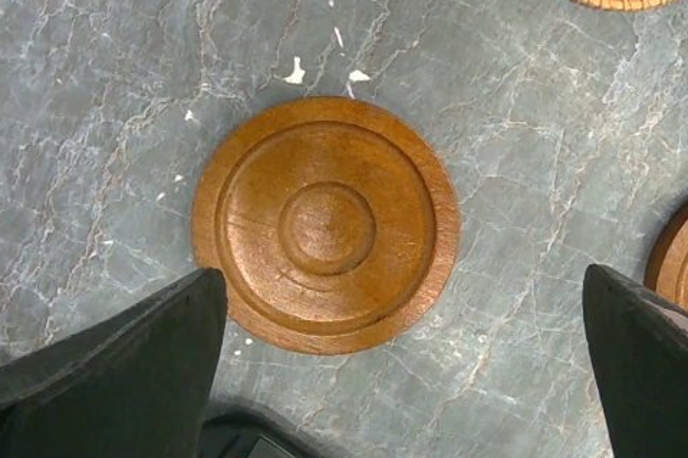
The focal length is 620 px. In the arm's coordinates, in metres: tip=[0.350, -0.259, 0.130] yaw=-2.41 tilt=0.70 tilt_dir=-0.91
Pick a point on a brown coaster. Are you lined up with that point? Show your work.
Brown coaster: pixel (325, 207)
Going straight down, the gripper lands at: (386, 198)
Offset right in the image ~ -0.025 m
Offset up in the image ~ -0.004 m
Image right, in the arm's axes = (cos(yaw), sin(yaw)) = (cos(-2.41), sin(-2.41)) = (-0.744, -0.668)
Image up, in the arm's axes = (-sin(yaw), cos(yaw)) = (0.668, -0.744)
Move = offset right * image right + offset up * image up = -0.025 * (-0.744, -0.668) + (-0.004) * (0.668, -0.744) = (0.016, 0.020) m
Goal = tip + move = (0.350, -0.259) + (0.016, 0.020) = (0.366, -0.239) m
Distance to move = sqrt(0.016**2 + 0.020**2) = 0.026 m
Lined up (within 0.02 m)? 0.026 >= 0.02, so no
